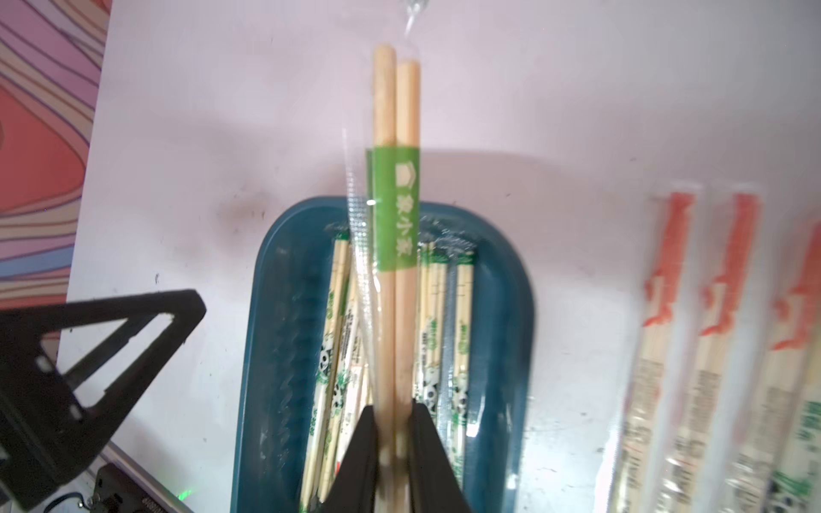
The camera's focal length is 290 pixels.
<question>Should the TCP slide left or right to align with the storage box at (261,285)?</question>
<answer>left</answer>
<question>how far do I still have to push forward to be even with the storage box at (261,285)
A rough figure will do.</question>
<answer>98 millimetres</answer>
